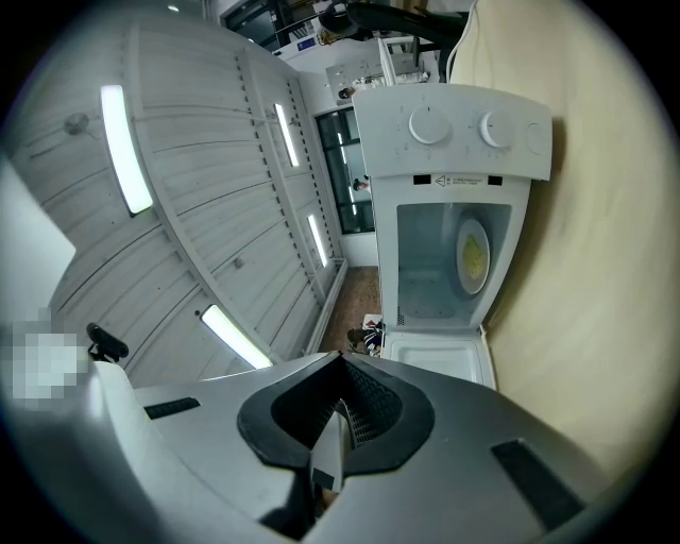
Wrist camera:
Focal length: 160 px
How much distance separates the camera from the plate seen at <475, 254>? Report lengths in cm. 26.5 cm
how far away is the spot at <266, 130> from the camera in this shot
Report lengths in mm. 1998 mm
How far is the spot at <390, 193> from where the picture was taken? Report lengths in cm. 19.8 cm
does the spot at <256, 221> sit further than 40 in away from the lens Yes
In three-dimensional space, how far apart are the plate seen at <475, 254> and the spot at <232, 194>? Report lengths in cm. 245.6 cm
